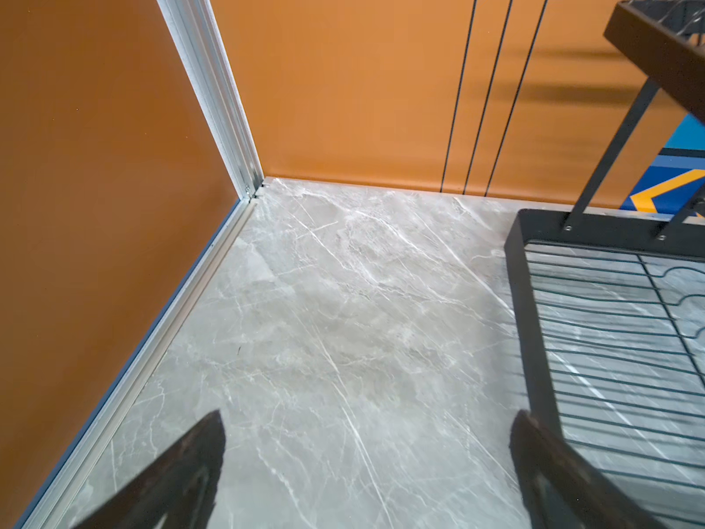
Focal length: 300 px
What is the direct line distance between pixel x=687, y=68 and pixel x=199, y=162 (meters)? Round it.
0.48 meters.
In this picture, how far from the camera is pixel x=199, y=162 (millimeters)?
433 millimeters.
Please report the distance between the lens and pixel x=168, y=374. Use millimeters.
317 millimeters.
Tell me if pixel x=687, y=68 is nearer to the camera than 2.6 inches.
No.
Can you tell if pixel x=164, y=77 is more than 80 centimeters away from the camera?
No.
